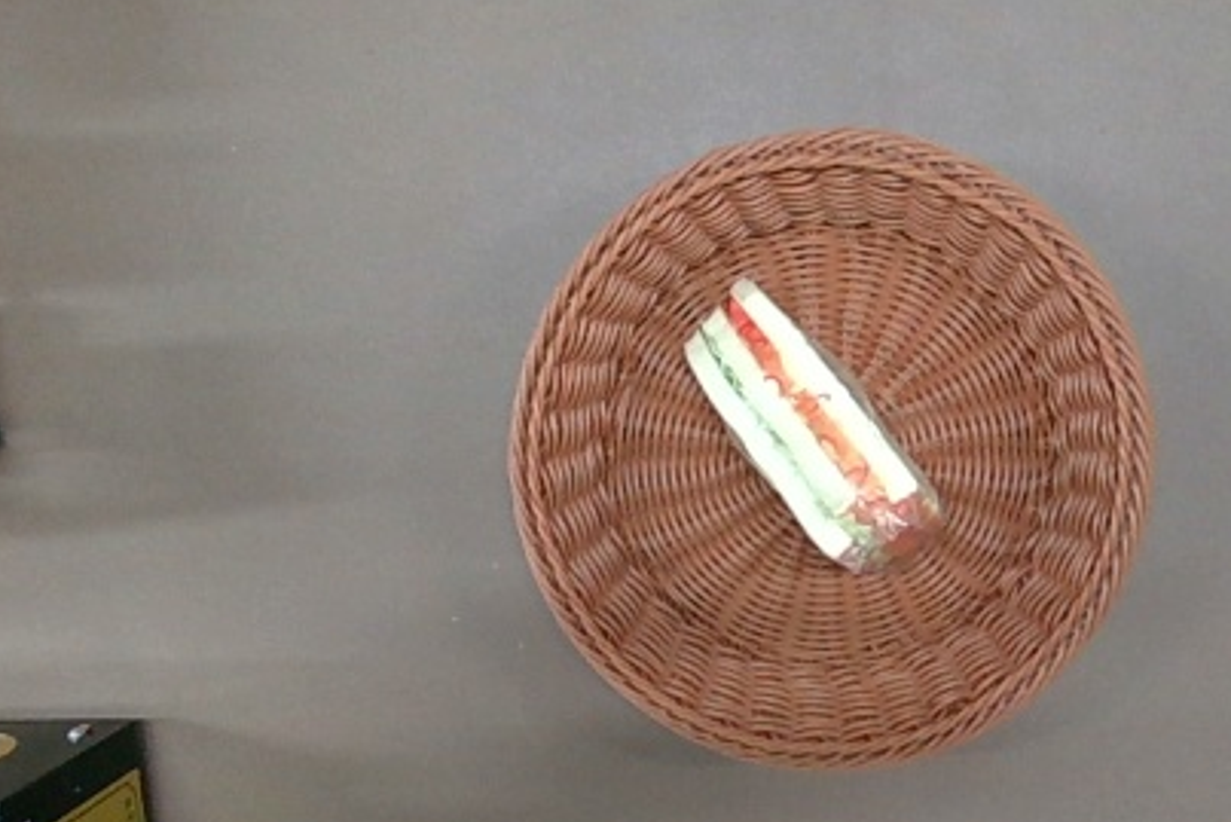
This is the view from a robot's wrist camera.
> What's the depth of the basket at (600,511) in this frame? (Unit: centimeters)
58.2
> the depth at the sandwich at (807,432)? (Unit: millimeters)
495
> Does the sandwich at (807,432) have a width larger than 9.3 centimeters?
No.
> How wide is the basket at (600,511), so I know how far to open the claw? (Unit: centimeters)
29.5
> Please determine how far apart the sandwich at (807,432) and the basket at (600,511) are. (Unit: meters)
0.136
